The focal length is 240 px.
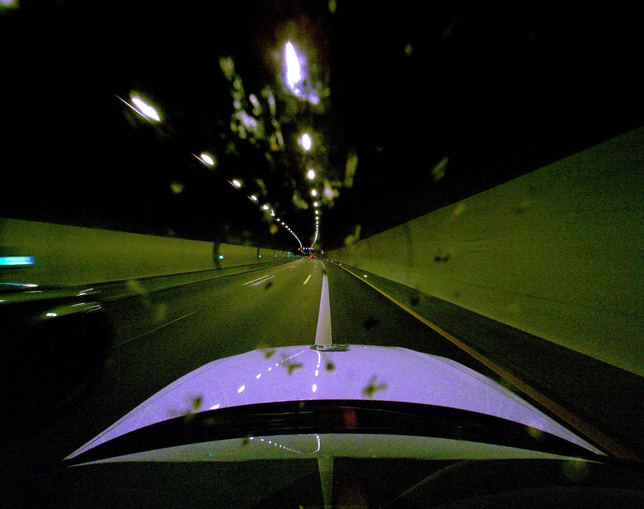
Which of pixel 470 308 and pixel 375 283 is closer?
pixel 470 308

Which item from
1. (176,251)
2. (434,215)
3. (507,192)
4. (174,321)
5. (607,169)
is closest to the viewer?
(607,169)

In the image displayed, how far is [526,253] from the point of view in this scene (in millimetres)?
4857

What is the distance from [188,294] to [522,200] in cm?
1089

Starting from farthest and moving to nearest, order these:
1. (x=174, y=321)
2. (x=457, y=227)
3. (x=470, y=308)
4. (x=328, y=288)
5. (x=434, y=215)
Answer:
(x=328, y=288) → (x=434, y=215) → (x=457, y=227) → (x=470, y=308) → (x=174, y=321)

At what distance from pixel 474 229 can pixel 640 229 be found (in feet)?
11.1

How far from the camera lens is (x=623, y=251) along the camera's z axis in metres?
3.27

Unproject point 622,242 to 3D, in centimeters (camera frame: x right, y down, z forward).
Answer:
(401, -14, 327)

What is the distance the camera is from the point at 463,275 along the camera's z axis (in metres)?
7.01

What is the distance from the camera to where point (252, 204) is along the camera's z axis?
27.4 meters

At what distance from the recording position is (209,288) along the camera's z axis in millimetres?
11306

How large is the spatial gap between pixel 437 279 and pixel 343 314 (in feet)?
13.9

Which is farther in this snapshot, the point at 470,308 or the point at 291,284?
the point at 291,284

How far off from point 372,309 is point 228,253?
96.6ft

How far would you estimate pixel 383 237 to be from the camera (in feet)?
53.0

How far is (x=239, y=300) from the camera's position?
26.8 ft

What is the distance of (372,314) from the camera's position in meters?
6.25

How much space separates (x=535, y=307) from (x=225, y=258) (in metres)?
31.5

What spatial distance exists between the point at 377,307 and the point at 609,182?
16.7 ft

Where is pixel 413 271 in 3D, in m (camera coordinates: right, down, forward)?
(4.00, 0.82, 11.07)

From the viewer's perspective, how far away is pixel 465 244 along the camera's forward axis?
6.95m

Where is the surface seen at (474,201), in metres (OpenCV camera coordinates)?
(3.78, -1.30, 6.18)

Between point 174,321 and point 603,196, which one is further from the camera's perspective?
point 174,321
